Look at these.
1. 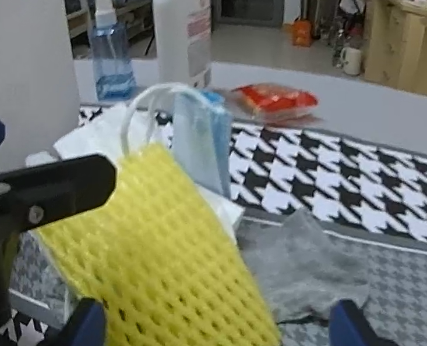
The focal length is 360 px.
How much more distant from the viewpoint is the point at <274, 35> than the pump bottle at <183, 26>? About 3161mm.
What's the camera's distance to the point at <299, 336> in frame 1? About 164mm.
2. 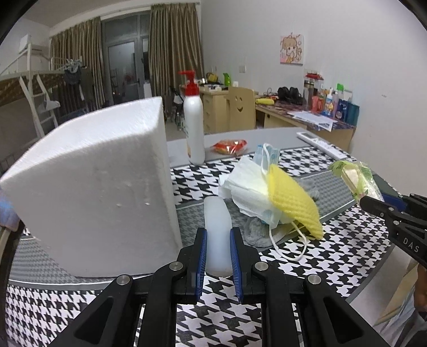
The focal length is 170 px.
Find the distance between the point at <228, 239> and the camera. About 121mm.
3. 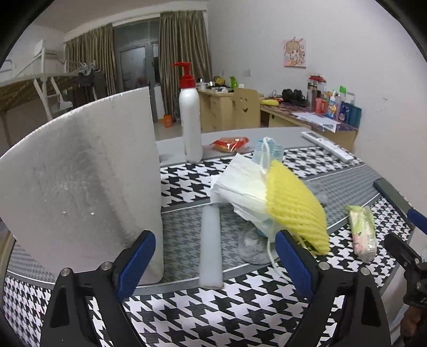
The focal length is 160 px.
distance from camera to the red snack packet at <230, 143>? About 356mm.
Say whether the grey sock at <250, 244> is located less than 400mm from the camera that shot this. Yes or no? Yes.
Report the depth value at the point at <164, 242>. About 181mm.
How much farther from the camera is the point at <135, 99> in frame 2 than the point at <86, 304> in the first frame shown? 3225mm.
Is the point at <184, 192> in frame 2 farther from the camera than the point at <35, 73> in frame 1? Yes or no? Yes.
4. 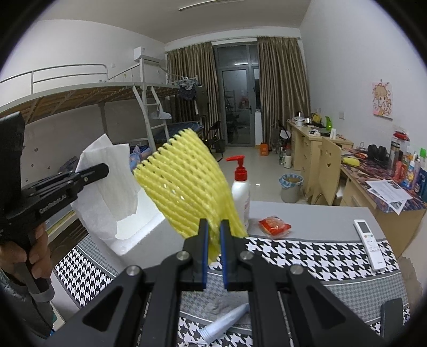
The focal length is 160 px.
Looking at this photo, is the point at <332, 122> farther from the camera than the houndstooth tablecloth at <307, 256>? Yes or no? Yes.
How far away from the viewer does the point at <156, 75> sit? About 3137mm.
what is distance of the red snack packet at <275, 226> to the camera About 382mm.
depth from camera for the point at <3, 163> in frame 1 About 236mm.
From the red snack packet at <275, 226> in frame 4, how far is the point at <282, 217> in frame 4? About 77mm.
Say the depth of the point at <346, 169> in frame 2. About 175mm.
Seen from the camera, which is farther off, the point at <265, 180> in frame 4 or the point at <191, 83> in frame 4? The point at <191, 83> in frame 4.
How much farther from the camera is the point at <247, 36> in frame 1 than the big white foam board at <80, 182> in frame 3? 3299mm.
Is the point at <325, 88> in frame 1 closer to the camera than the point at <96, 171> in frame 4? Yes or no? No.
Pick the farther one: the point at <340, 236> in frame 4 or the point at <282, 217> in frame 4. The point at <282, 217> in frame 4.
